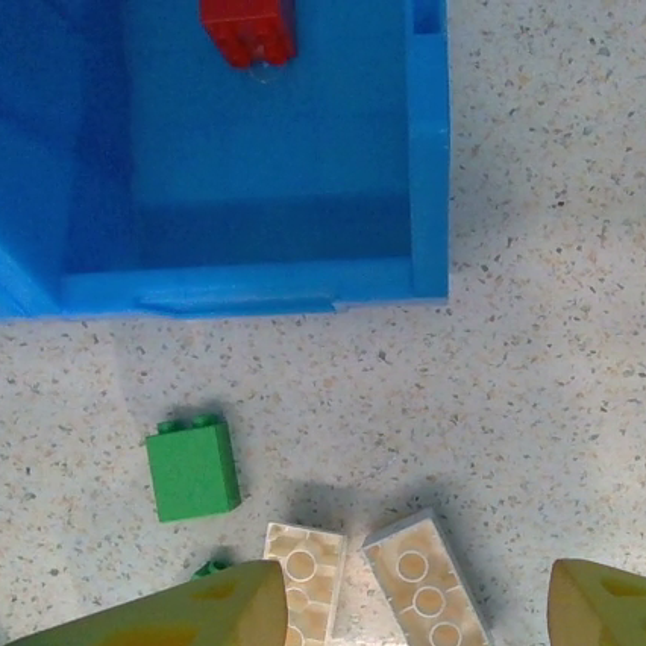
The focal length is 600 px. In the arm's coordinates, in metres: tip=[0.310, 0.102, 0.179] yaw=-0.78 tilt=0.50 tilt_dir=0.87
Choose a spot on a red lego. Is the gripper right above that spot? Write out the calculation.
Red lego: pixel (250, 31)
Spot straight below the gripper: (429, 462)
Error right in the picture ≈ -0.070 m
Error up in the picture ≈ 0.176 m
Picture right, in the arm's axes = (cos(yaw), sin(yaw)) = (cos(-0.78), sin(-0.78)) = (0.711, -0.703)
Picture up, in the arm's axes = (-sin(yaw), cos(yaw)) = (0.703, 0.711)
Move = error right × picture right + error up × picture up = -0.070 × (0.711, -0.703) + 0.176 × (0.703, 0.711) = (0.074, 0.174) m
New position = tip + move = (0.310, 0.102) + (0.074, 0.174) = (0.384, 0.276) m
Distance to move = √(0.074² + 0.174²) = 0.189 m
Lined up (within 0.02 m)? 0.189 ≥ 0.02, so no
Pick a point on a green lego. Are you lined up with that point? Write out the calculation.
Green lego: pixel (190, 458)
Spot straight below the gripper: (429, 462)
Error right in the picture ≈ -0.101 m
Error up in the picture ≈ 0.003 m
Picture right, in the arm's axes = (cos(yaw), sin(yaw)) = (cos(-0.78), sin(-0.78)) = (0.711, -0.703)
Picture up, in the arm's axes = (-sin(yaw), cos(yaw)) = (0.703, 0.711)
Move = error right × picture right + error up × picture up = -0.101 × (0.711, -0.703) + 0.003 × (0.703, 0.711) = (-0.070, 0.073) m
New position = tip + move = (0.310, 0.102) + (-0.070, 0.073) = (0.240, 0.175) m
Distance to move = √((-0.070)² + 0.073²) = 0.101 m
Lined up (within 0.02 m)? 0.101 ≥ 0.02, so no
